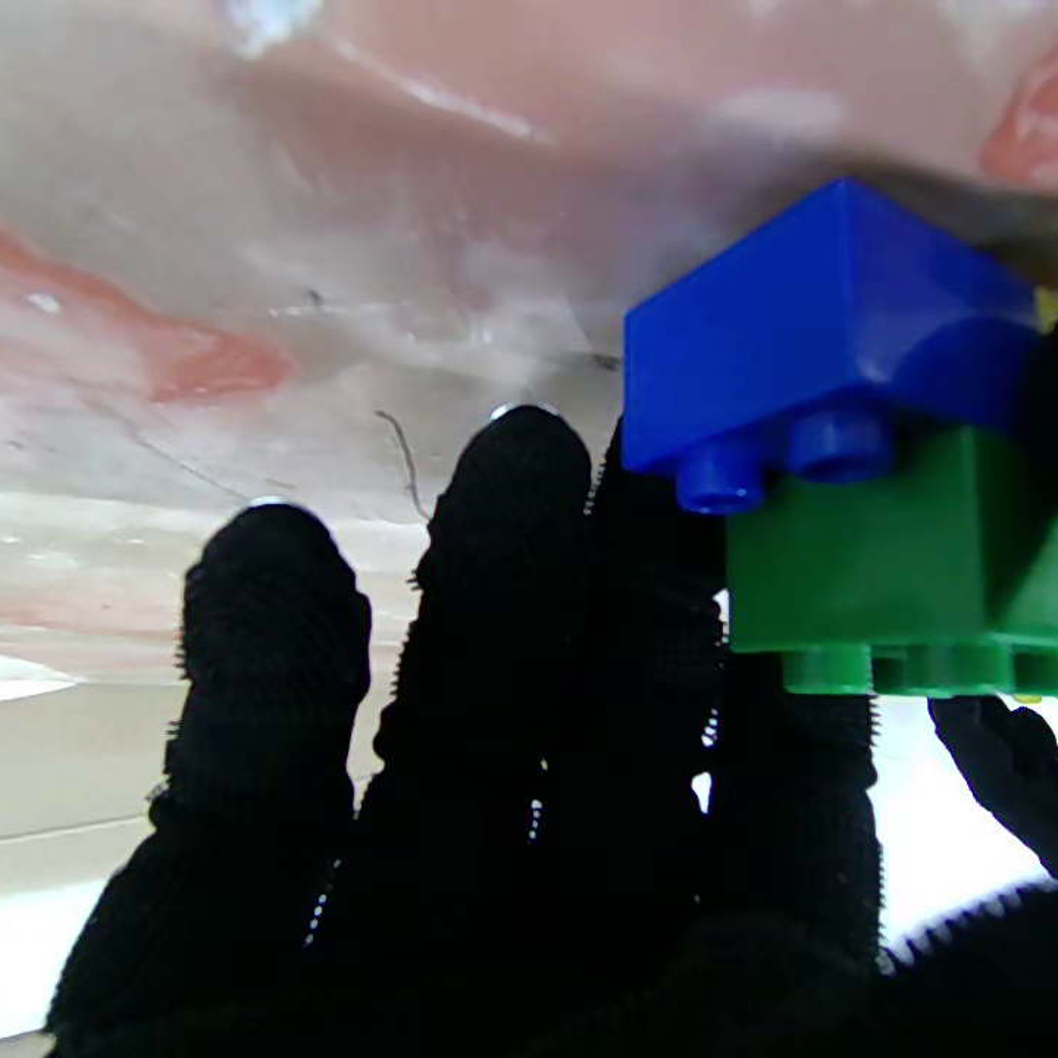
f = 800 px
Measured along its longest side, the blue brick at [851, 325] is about 0.04 metres.
